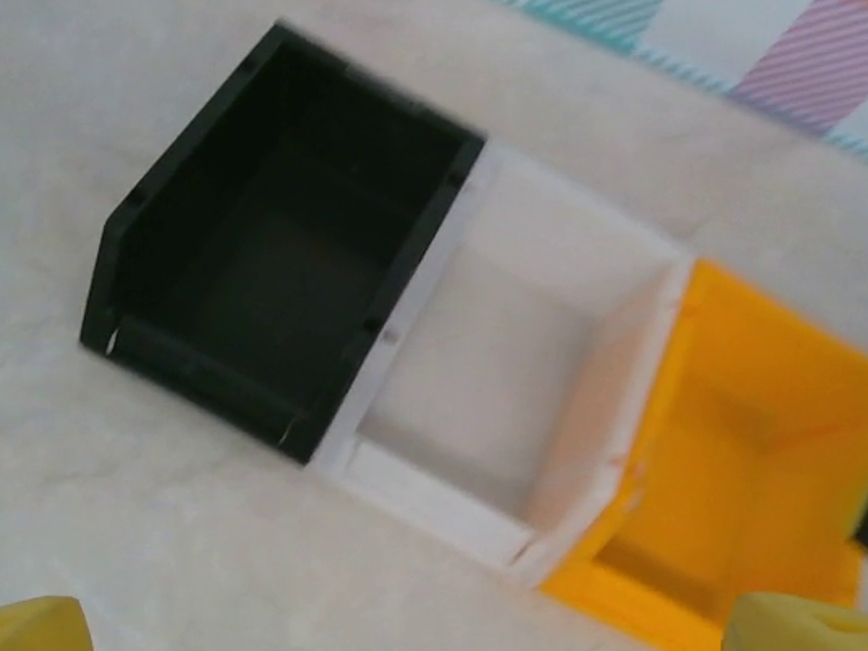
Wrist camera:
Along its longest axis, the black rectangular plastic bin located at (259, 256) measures 186 millimetres.
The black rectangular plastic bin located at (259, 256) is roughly 121 millimetres across.
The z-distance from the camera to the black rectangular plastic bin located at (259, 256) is 354 millimetres.
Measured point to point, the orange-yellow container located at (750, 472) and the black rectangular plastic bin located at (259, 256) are 314 millimetres apart.
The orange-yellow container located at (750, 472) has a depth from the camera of 377 millimetres.
